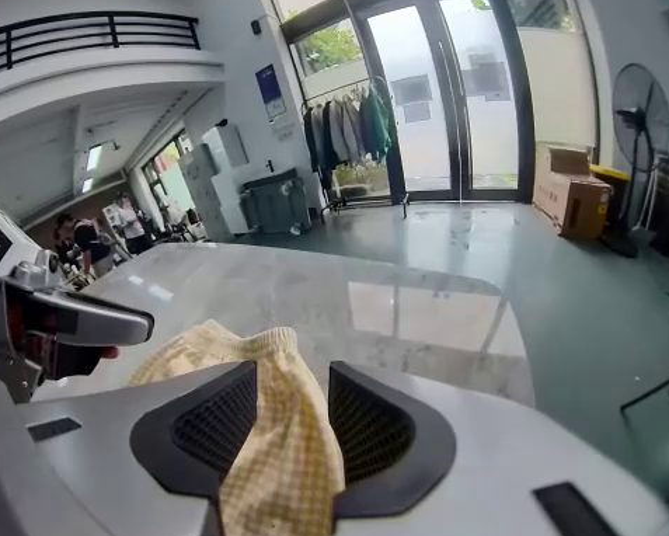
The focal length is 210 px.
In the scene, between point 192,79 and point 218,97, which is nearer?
point 192,79

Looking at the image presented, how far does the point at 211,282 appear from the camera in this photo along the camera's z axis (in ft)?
1.140

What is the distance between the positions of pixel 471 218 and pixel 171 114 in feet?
15.798

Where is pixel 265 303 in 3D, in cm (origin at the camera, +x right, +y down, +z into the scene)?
(-9.2, 4.9, 27.3)

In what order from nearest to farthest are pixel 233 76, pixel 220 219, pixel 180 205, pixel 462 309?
1. pixel 462 309
2. pixel 233 76
3. pixel 220 219
4. pixel 180 205

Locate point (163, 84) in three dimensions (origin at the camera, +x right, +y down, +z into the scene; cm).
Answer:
(-189.2, -218.4, 145.5)

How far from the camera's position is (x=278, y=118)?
227.8cm

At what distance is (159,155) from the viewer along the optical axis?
139.14 inches

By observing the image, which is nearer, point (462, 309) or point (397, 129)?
point (462, 309)

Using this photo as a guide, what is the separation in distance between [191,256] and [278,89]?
2.678m

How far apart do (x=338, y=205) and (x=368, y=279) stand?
2.522 metres

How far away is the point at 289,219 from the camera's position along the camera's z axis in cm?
251.4

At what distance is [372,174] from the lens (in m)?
2.662

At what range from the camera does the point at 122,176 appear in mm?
3456

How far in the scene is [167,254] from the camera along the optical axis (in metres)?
0.563

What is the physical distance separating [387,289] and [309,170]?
267.3cm

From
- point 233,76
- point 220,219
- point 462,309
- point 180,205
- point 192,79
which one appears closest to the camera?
point 462,309

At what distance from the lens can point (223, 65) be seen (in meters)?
1.961

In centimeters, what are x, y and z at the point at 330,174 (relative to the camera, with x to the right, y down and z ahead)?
(-2.6, -118.4, 256.7)

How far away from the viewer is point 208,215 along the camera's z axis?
3.162 metres

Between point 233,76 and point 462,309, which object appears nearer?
point 462,309

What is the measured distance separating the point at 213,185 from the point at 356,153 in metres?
2.187

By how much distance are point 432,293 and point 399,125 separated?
8.623 feet
